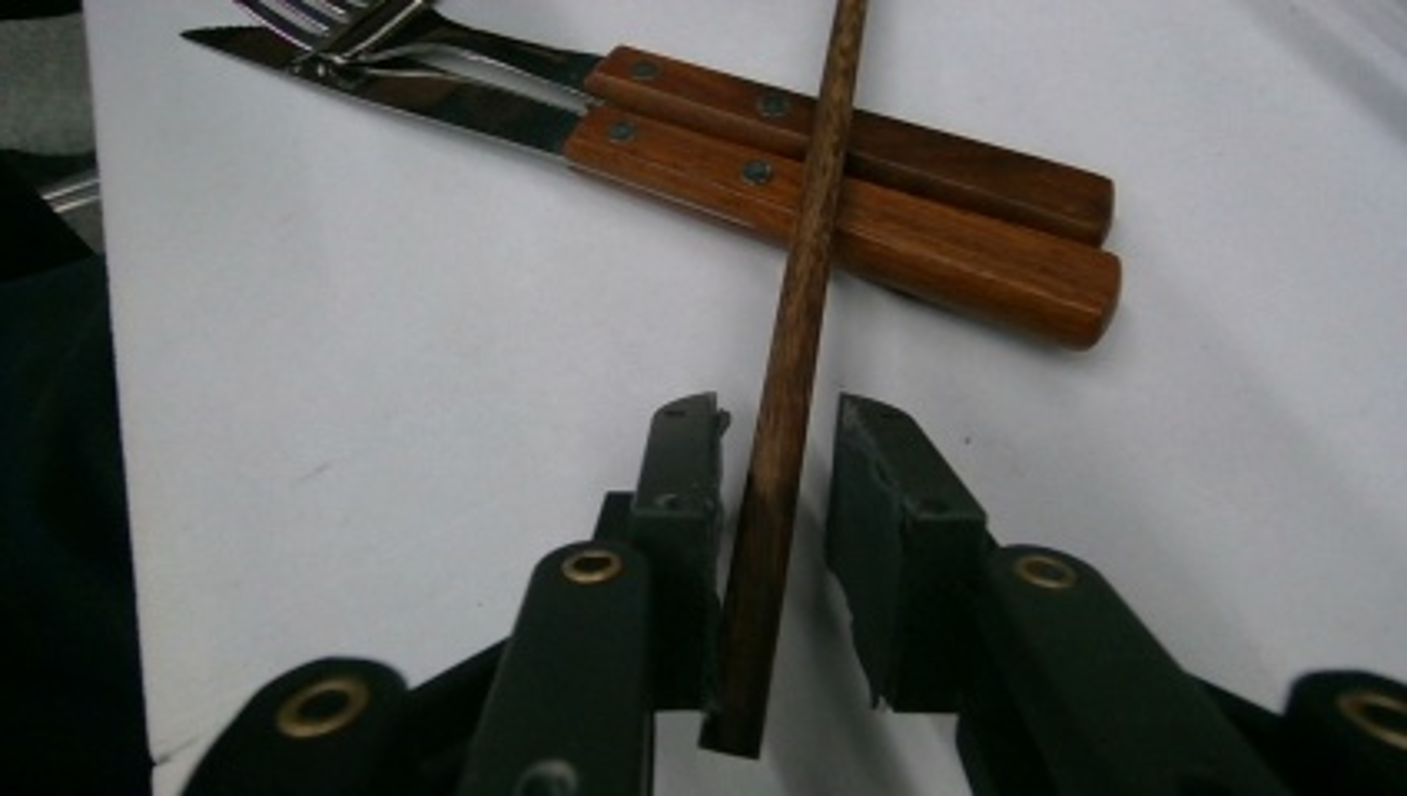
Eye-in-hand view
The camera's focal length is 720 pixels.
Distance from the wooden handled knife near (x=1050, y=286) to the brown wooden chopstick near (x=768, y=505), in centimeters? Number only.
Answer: 5.7
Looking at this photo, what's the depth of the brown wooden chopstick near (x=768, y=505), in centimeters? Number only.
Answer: 9.2
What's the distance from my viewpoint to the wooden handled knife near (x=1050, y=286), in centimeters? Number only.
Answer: 10.9
